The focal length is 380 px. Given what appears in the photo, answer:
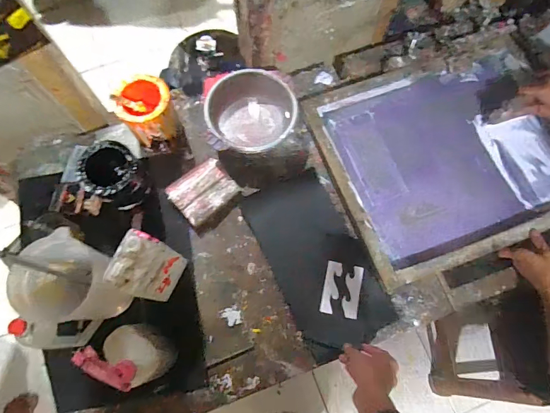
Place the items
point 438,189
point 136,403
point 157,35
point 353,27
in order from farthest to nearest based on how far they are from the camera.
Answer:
point 157,35 → point 353,27 → point 438,189 → point 136,403

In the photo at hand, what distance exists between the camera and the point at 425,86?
0.967 metres

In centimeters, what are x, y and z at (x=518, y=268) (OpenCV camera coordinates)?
(49.3, 12.5, 76.2)

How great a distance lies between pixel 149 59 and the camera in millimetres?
1730

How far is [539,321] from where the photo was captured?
0.792 meters

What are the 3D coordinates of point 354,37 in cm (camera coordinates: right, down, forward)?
(22.2, -47.0, 104.7)

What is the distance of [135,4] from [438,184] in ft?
5.707

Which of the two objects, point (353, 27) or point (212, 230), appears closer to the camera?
point (212, 230)

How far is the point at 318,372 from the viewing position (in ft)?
4.242

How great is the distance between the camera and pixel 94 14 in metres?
1.798

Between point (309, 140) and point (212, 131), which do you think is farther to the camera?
point (309, 140)

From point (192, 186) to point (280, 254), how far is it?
244 millimetres

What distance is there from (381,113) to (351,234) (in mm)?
321

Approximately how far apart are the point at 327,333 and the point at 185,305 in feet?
0.964

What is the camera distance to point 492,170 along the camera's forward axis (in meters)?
0.869

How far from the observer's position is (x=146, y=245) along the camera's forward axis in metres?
0.601

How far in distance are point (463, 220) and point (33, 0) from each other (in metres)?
2.010

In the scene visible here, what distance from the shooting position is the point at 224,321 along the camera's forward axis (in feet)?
2.507

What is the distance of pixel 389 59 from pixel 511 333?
727 millimetres

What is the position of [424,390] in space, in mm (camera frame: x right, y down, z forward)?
(520, 638, 1305)

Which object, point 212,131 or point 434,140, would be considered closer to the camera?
point 212,131

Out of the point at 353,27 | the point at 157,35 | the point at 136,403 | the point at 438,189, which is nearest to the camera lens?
the point at 136,403

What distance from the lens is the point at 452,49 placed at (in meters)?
0.937
